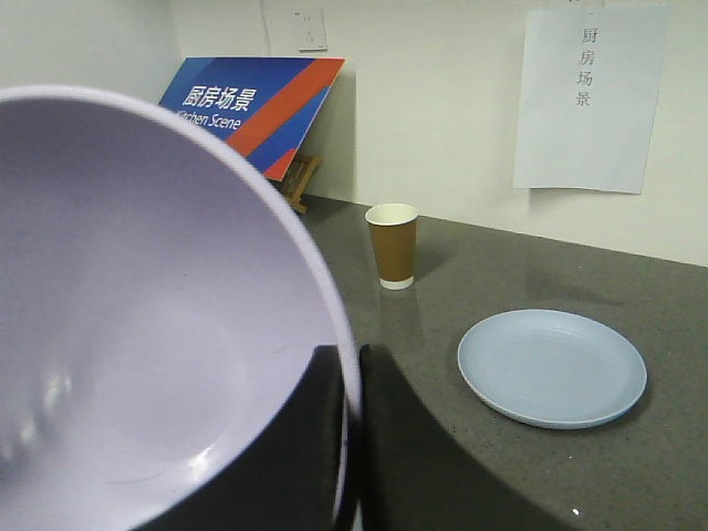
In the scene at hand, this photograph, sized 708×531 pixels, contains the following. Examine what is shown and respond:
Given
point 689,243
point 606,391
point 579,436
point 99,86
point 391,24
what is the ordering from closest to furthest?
point 579,436 < point 606,391 < point 689,243 < point 391,24 < point 99,86

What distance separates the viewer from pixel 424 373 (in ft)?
2.393

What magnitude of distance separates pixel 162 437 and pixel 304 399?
94 mm

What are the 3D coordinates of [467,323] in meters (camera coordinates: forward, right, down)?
(0.823, 0.173, 0.114)

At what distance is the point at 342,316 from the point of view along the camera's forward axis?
11.6 cm

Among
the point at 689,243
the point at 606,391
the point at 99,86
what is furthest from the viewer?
the point at 99,86

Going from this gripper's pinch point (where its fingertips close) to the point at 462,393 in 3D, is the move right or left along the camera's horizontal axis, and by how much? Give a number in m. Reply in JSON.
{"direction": "right", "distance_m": 0.139}

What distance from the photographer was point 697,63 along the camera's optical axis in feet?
2.609

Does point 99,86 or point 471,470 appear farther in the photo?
point 99,86

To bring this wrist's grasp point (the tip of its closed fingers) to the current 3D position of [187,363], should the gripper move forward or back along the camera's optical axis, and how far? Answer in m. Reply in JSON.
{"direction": "forward", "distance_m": 0.046}

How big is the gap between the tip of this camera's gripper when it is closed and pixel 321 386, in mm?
26

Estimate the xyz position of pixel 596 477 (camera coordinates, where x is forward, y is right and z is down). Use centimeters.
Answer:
(55.6, 24.7, 23.2)

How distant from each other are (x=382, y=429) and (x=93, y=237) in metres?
0.113

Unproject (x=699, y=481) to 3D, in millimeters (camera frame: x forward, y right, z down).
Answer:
(539, 342, 231)

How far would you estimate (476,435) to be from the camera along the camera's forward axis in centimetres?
62.3

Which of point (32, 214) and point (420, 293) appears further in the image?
point (420, 293)

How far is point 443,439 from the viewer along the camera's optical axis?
8.0cm

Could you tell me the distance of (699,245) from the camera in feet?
2.936

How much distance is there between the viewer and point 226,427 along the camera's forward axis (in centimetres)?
16.4

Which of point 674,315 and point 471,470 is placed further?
point 674,315

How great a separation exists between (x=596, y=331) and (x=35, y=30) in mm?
1250

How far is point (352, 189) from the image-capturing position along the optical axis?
4.316 feet

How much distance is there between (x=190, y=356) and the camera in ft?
0.547

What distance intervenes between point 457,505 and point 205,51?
1.525m

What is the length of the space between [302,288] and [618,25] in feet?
2.858

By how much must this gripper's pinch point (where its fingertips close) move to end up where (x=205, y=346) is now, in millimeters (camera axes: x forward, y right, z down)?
(46, -45, 0)

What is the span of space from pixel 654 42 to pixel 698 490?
2.034ft
